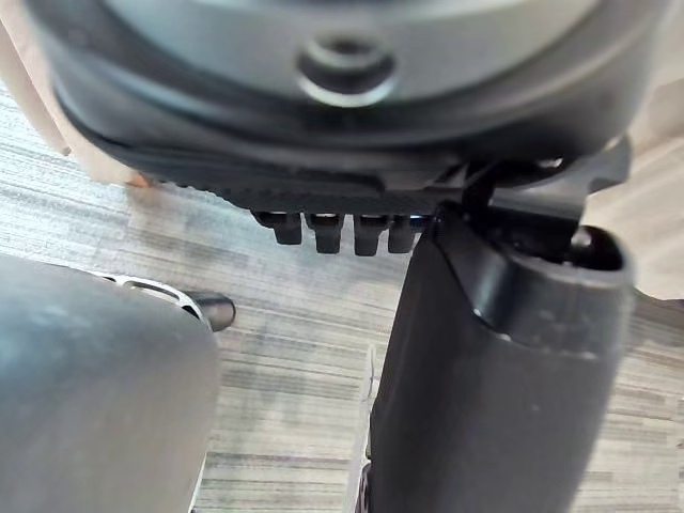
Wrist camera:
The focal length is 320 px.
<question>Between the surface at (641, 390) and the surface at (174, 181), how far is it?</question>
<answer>47.3 inches</answer>
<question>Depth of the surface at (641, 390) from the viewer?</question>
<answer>34.3 inches</answer>
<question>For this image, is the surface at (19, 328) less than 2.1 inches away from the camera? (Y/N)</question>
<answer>N</answer>
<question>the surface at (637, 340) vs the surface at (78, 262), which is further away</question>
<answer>the surface at (637, 340)</answer>
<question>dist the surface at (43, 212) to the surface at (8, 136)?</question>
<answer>5.0 inches</answer>
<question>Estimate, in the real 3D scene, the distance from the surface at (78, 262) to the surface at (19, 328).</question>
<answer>20.6 inches</answer>
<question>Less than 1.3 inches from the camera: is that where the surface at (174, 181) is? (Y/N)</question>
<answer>N</answer>
